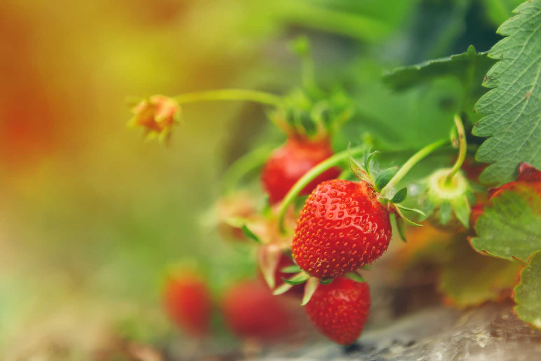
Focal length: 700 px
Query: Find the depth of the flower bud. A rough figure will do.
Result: 8 in
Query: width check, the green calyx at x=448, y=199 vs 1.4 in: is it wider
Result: no
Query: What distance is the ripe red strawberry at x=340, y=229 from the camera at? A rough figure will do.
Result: 7 in
